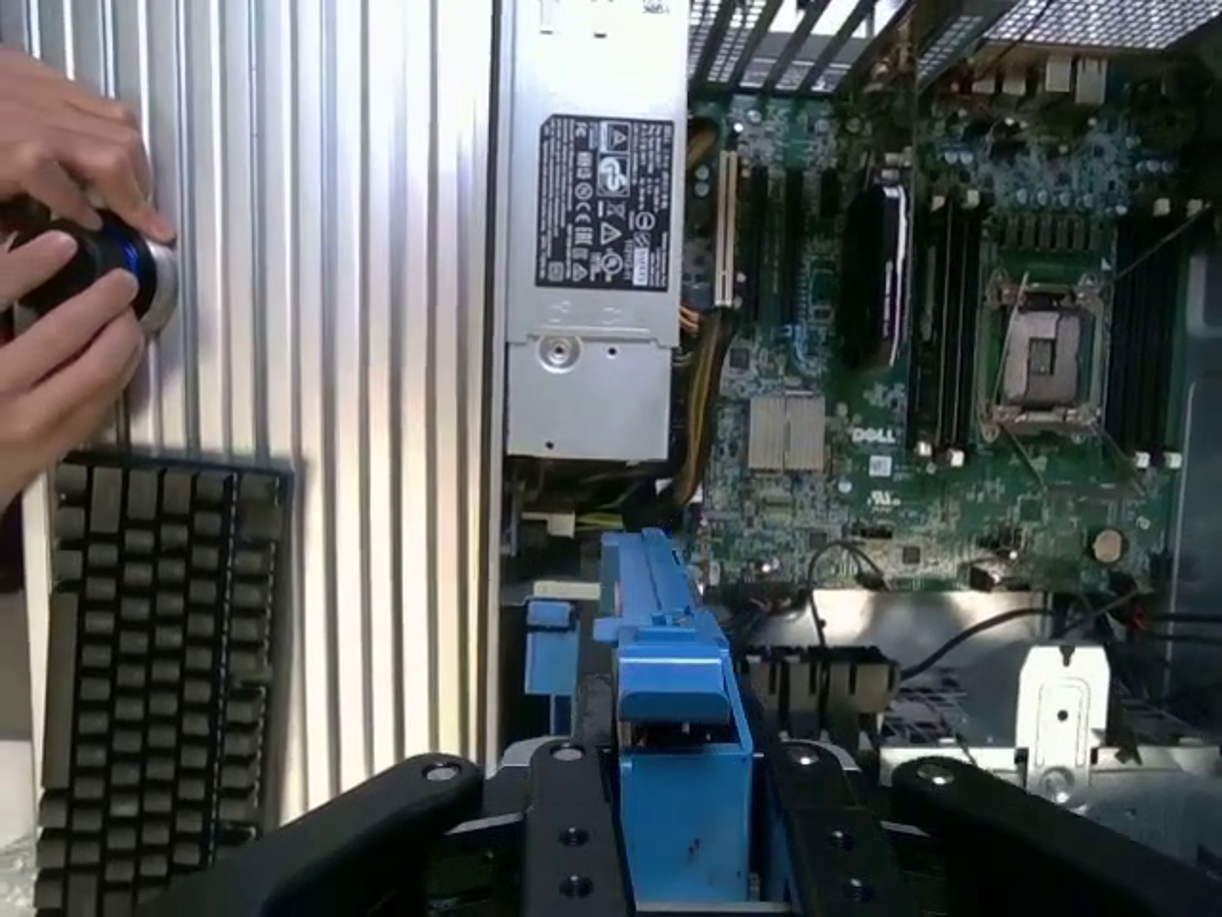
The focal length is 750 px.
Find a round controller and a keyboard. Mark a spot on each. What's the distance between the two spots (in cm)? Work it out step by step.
Round controller: at (107, 249), depth ≈ 39.1 cm
Keyboard: at (167, 562), depth ≈ 41.3 cm
Offset in the image plane ≈ 16.9 cm
Depth offset = 41.3 - 39.1 = 2.2 cm
Distance = √(offset in the image plane² + depth offset²) = √(16.9² + 2.2²) = 17.0 cm
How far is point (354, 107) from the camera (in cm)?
43.8
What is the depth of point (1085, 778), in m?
0.38
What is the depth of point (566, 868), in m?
0.08
